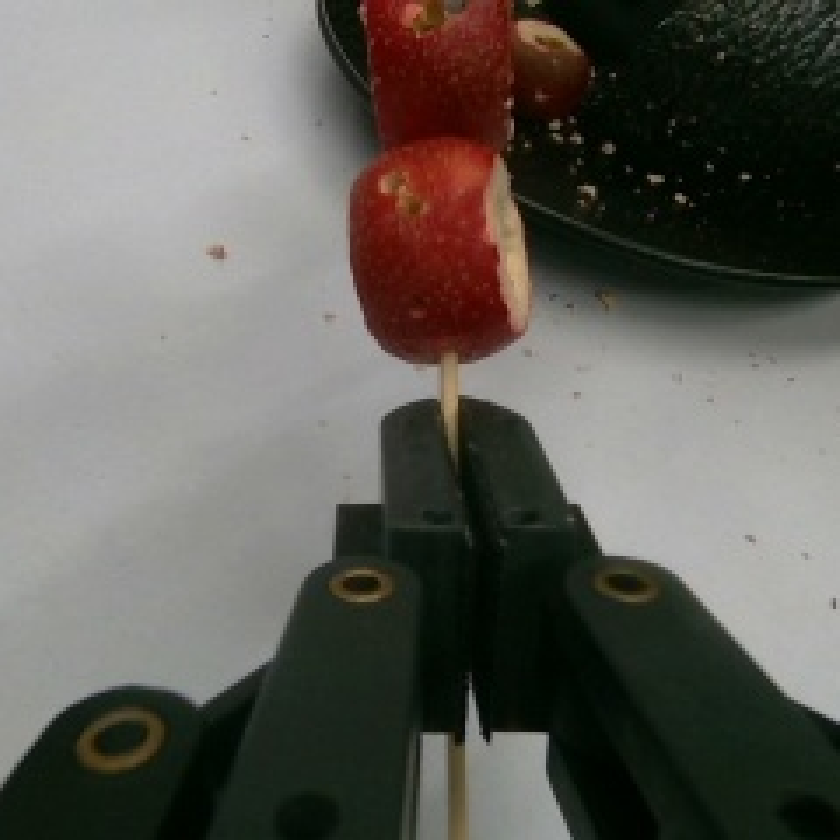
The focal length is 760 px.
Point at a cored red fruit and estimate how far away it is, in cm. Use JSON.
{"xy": [439, 271], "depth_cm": 8.3}
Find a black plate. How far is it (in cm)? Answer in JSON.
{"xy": [764, 159], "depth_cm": 22.9}
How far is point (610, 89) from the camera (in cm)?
24.2
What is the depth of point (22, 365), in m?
0.154
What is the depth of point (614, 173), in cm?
21.0
